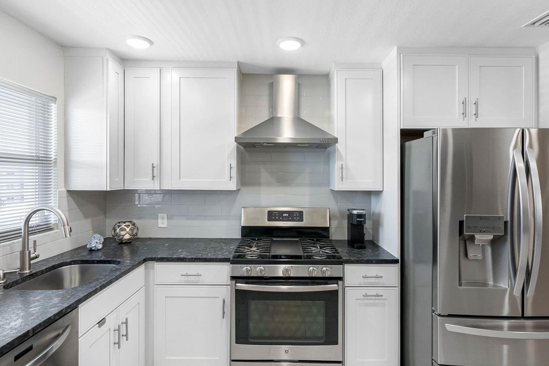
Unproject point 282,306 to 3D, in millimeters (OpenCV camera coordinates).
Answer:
(52, 840, 2189)

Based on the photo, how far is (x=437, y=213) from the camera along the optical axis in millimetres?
1855

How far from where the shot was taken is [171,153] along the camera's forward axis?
2.65 m

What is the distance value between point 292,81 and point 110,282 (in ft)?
6.72

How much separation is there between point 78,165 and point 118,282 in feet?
3.36

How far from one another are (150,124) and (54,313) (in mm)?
1661

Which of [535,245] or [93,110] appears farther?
[93,110]

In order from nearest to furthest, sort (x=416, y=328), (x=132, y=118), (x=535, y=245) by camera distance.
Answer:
1. (x=535, y=245)
2. (x=416, y=328)
3. (x=132, y=118)

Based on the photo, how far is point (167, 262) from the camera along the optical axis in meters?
2.30

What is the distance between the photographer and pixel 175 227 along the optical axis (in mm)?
2967

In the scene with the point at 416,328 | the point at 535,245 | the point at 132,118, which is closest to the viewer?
the point at 535,245

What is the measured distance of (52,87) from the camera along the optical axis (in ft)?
7.51

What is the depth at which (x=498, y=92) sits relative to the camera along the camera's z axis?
2.33 m

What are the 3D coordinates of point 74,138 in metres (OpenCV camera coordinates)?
(-1.48, -0.33, 2.41)

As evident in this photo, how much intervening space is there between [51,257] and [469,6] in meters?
3.05

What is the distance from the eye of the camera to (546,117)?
226 cm

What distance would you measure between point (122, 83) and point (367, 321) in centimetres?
262

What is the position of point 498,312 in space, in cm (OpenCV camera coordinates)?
(127, 74, 181)

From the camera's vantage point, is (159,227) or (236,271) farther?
(159,227)

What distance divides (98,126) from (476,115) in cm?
278

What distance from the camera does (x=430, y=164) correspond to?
76.1 inches

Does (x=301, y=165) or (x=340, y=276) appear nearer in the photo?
(x=340, y=276)

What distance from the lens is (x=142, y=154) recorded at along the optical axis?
2.65 metres
